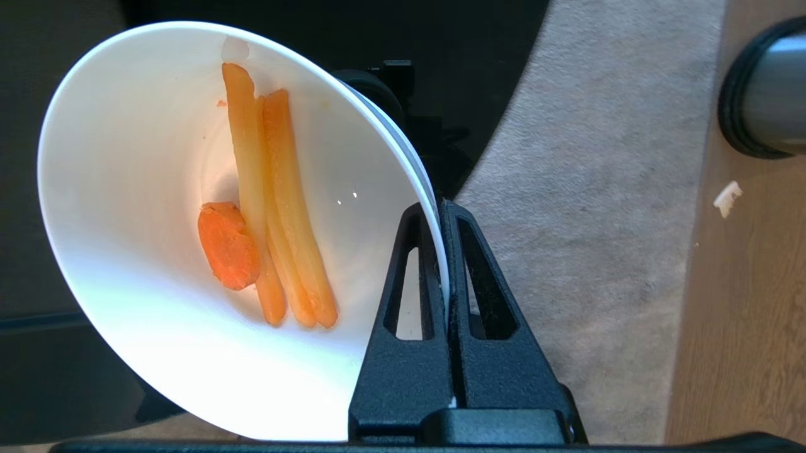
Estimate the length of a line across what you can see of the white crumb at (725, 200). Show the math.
Physical size ≈ 6.0 cm
Endpoints: (719, 211), (737, 182)
Size in the image = √((737 − 719)² + (211 − 182)²) = 34 px
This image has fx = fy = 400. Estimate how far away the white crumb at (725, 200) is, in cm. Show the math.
Depth = focal length × physical size ÷ size in the image = 400 × 6.0 ÷ 34 = 70.6 cm
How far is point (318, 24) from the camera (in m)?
0.249
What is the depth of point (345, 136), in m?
0.132
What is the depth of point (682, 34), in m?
0.661
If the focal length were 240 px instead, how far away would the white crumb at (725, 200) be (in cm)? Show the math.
Depth = focal length × physical size ÷ size in the image = 240 × 6.0 ÷ 34 = 42.4 cm
